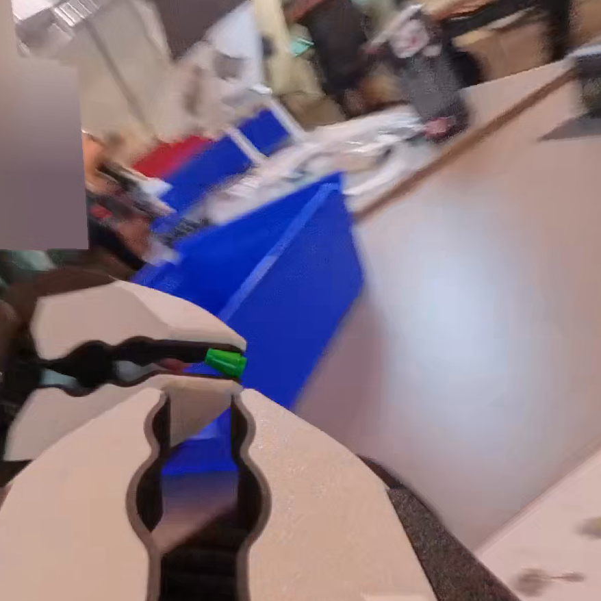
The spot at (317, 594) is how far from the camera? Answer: Approximately 7.0 centimeters.
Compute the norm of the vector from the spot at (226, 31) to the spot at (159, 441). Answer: Best guess: 119.0 centimeters.
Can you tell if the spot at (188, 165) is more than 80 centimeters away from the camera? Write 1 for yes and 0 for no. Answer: 1
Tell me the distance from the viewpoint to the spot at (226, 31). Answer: 118.0 centimeters.
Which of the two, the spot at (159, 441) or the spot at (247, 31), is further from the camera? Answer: My answer is the spot at (247, 31).
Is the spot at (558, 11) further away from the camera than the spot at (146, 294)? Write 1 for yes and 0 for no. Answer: 1
